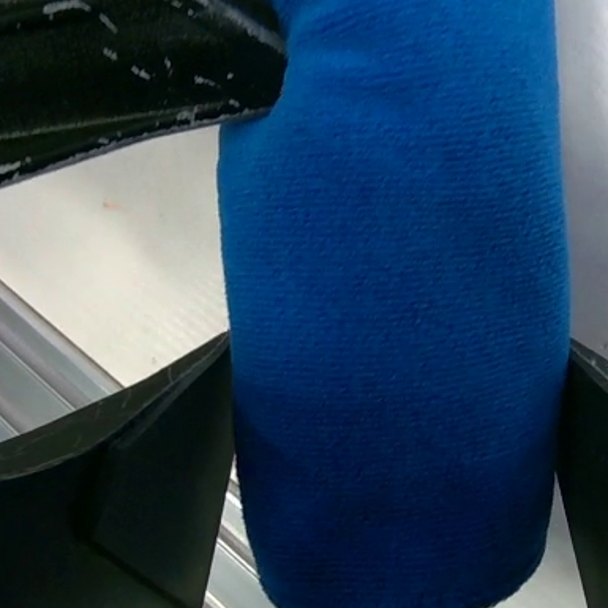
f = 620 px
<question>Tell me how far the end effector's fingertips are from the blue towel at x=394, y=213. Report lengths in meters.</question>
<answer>0.054 metres</answer>
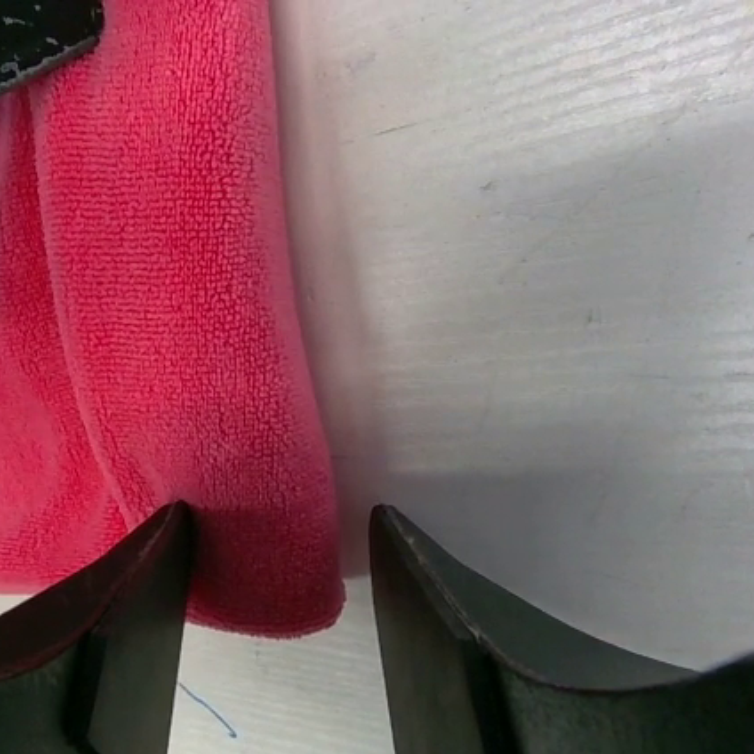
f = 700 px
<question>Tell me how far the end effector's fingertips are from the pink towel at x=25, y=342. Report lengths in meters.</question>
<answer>0.078 metres</answer>
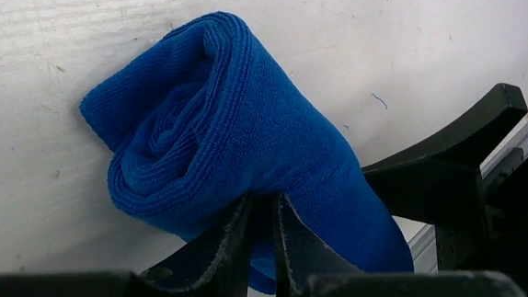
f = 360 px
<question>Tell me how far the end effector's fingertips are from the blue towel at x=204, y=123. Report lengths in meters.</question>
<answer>0.046 metres</answer>
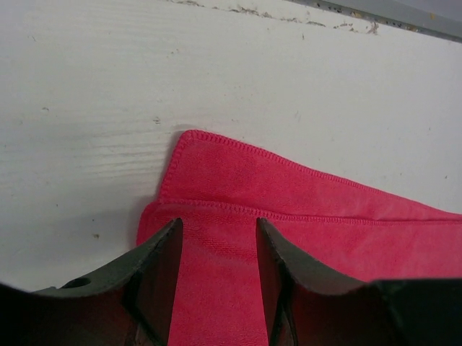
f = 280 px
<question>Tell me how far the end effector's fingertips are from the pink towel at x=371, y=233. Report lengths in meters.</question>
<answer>0.224 metres</answer>
